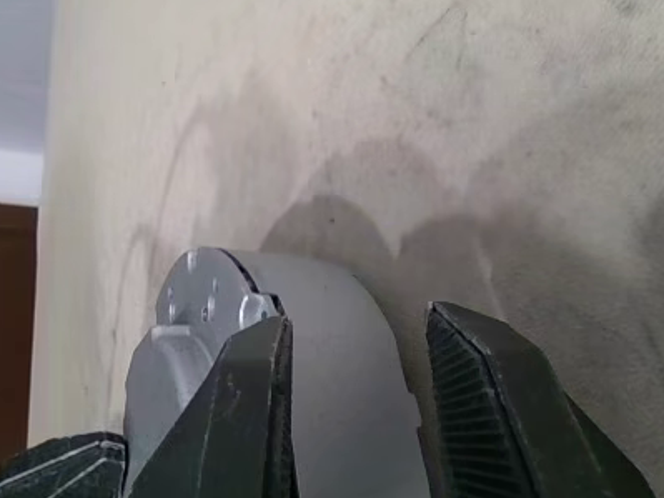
* **farther from lens, the spot at (538, 492) or the spot at (460, 232):** spot at (460, 232)
* **nearest pick (the spot at (390, 310), the spot at (510, 187)):** spot at (510, 187)
* **distance from the spot at (460, 232) to the spot at (441, 268) (cm):** 0.8
* **measured depth of the spot at (441, 268) (cm):** 12.3
* **farther from camera (the spot at (173, 179) vs the spot at (250, 199)):** spot at (173, 179)
* **est. distance the spot at (390, 310) to the spot at (510, 187) (cm):** 4.0
